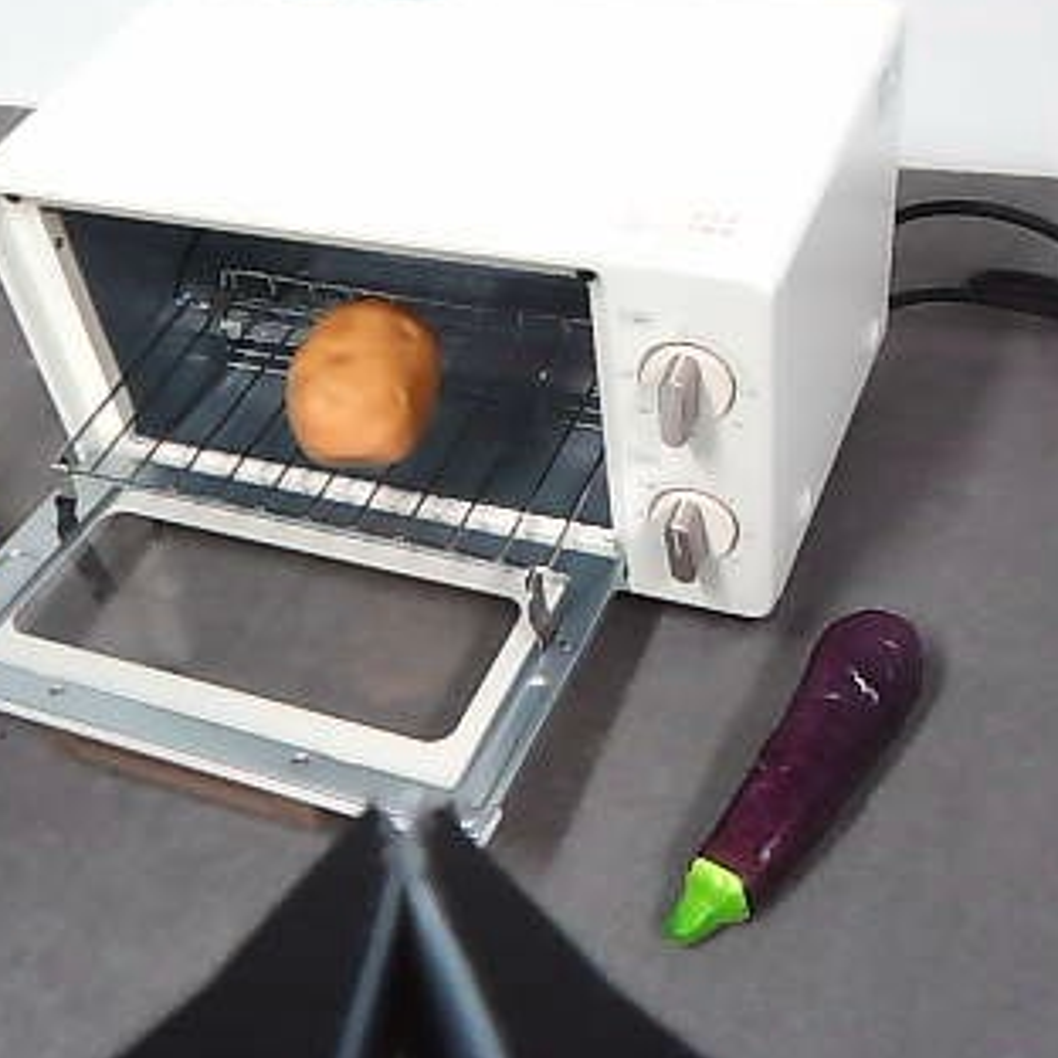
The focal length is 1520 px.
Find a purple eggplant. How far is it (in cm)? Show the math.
Location: (859, 683)
Opposite edges: (757, 761), (843, 809)
Apparent size = √((843 - 757)² + (809 - 761)²) = 98 px
Actual size ≈ 3.8 cm
Depth = focal length · actual size / apparent size = 1520 · 3.8 / 98 = 58.9 cm
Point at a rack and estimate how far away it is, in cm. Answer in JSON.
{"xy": [500, 483], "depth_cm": 68.7}
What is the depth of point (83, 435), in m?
0.765
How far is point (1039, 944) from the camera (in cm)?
56.1
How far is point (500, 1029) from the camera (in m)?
0.090
